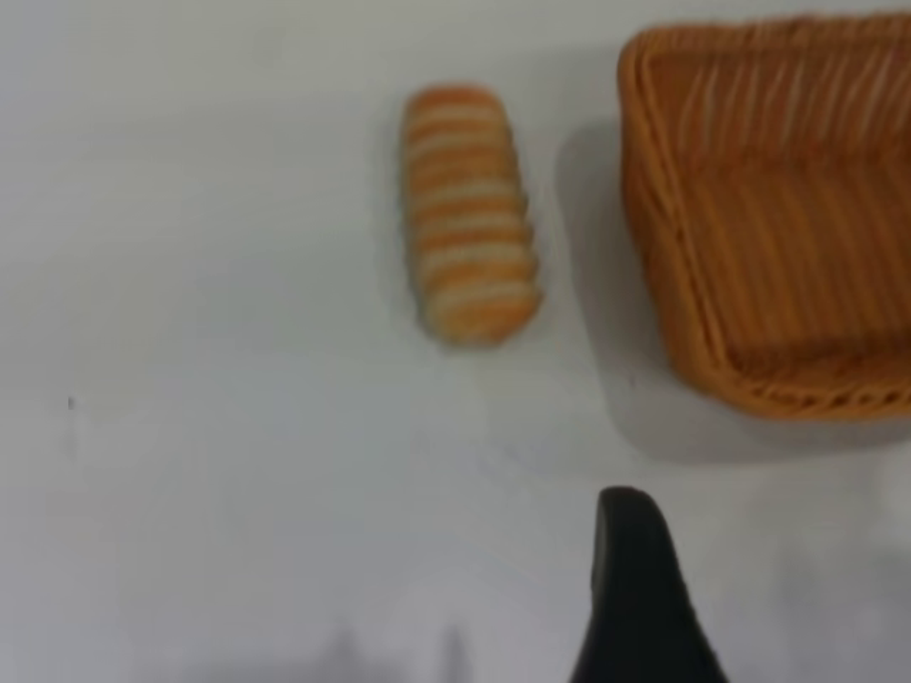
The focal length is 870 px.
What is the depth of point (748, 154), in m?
0.498
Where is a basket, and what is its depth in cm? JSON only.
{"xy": [766, 131], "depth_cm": 48.9}
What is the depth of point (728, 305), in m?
0.470
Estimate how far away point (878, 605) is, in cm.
42.9
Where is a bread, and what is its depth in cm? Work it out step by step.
Position in the image: (470, 231)
Edge pixels: (408, 224), (526, 205)
Size in the image = √((526 - 408)² + (224 - 205)²) = 120 px
Actual size ≈ 6.2 cm
Distance from the camera = focal length · actual size / size in the image = 870 · 6.2 / 120 = 45.0 cm
